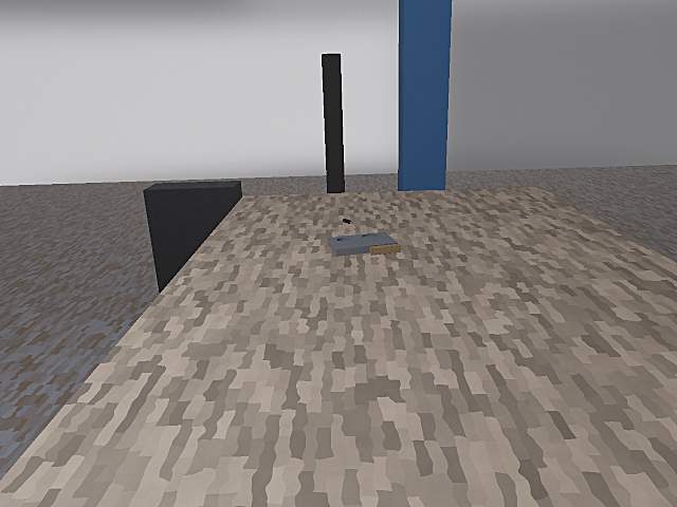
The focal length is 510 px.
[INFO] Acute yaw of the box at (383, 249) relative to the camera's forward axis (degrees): 78
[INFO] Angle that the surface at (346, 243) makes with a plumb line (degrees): 89
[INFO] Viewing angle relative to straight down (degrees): 71
